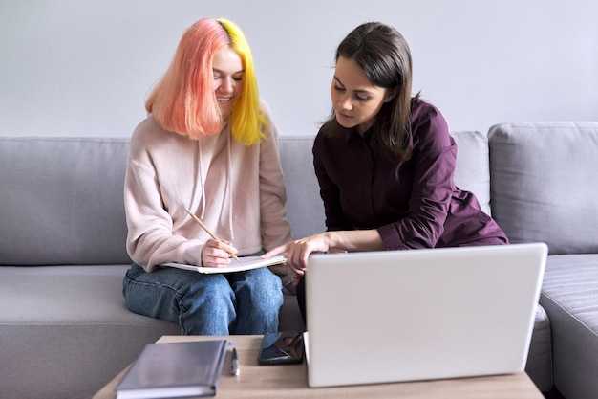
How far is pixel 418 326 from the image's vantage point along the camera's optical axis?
0.84m

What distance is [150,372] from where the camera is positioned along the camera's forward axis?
2.87 feet

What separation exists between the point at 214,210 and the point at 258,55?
0.75m

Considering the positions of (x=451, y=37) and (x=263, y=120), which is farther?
(x=451, y=37)

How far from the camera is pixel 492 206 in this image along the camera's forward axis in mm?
1849

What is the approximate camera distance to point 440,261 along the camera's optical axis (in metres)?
0.80

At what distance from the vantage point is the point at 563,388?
4.35 ft

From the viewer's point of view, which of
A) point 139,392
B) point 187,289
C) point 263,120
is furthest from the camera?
point 263,120

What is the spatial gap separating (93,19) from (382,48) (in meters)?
1.18

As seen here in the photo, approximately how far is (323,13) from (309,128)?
0.39m

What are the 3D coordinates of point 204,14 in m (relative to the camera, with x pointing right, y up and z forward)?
(-0.32, 0.62, 2.04)

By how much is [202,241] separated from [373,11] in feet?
3.49

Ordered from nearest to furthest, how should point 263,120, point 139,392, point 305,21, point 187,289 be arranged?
1. point 139,392
2. point 187,289
3. point 263,120
4. point 305,21

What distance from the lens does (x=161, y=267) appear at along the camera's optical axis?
1.45m

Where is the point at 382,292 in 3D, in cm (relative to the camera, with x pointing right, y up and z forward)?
(11, -12, 81)

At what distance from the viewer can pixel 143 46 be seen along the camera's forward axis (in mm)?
2043

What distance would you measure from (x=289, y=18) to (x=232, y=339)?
1.30m

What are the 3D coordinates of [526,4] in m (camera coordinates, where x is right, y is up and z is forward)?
(0.78, 0.67, 2.09)

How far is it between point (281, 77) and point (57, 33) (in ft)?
2.48

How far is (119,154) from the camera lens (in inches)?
71.7

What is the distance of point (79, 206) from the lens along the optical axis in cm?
178

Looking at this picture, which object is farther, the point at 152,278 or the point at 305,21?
the point at 305,21

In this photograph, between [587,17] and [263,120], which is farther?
[587,17]
